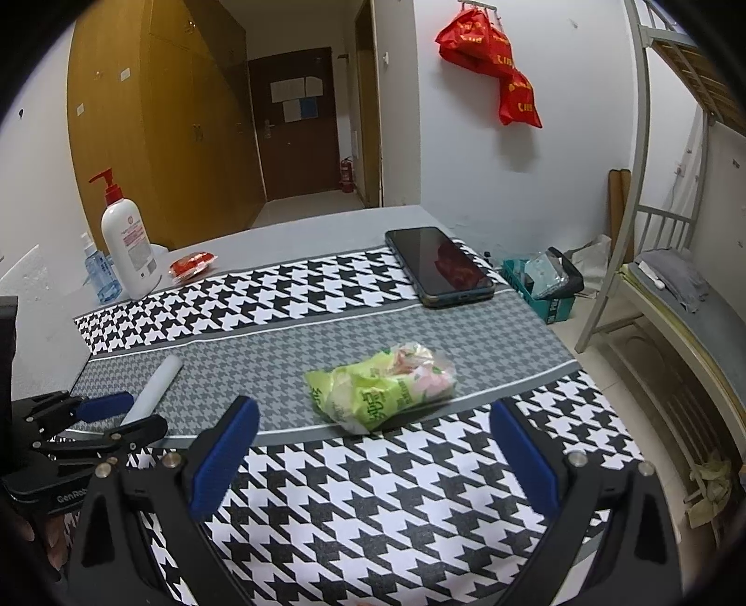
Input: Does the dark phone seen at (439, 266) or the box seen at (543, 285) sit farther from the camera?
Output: the box
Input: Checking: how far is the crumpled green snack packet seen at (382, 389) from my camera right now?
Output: 15.1 centimetres
